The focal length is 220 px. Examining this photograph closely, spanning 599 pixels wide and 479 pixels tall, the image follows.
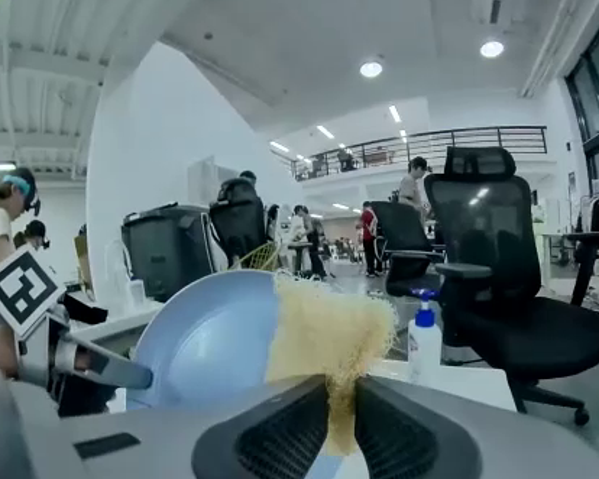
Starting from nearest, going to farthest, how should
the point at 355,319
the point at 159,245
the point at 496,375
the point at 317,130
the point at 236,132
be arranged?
the point at 355,319 → the point at 496,375 → the point at 159,245 → the point at 236,132 → the point at 317,130

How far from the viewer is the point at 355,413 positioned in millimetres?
85

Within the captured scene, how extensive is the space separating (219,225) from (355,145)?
5.552 meters

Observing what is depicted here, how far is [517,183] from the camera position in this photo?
0.678 m

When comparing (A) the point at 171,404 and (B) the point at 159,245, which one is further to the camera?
(B) the point at 159,245

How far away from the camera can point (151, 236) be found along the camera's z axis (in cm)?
143.7

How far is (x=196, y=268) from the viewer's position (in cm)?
153.6

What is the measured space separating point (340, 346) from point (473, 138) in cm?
624.0

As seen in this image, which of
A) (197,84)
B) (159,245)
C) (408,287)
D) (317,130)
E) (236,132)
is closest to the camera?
(408,287)

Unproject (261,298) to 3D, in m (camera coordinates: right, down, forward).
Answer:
(-0.042, 0.062, 0.228)

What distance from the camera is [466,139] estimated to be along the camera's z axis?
4.172 meters

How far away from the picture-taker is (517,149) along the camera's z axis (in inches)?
134.70

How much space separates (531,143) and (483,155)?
5.423 meters

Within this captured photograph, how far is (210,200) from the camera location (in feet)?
9.284

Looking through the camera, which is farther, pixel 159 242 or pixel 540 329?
pixel 159 242

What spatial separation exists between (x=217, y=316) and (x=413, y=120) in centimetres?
654.1

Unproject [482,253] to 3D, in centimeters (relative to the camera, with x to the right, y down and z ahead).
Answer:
(70.9, 3.9, 66.8)

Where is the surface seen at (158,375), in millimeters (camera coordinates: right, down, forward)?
(-173, 150, 213)

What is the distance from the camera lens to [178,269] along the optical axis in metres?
1.431

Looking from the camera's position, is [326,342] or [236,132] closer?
[326,342]

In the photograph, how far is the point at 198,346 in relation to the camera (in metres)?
0.226

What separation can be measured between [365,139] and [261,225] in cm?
576.4

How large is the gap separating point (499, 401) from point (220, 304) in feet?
1.339
